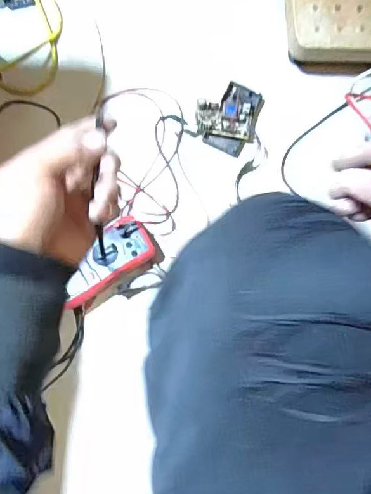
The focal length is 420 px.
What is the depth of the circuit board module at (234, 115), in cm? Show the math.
Edge pixels: (243, 85), (213, 147)
True size ≈ 13.1 cm
Size in pixels = sqrt((243 - 213)^2 + (147 - 85)^2) = 69 px
Depth = focal length * true size / size in pixels = 420 * 13.1 / 69 = 79.7 cm
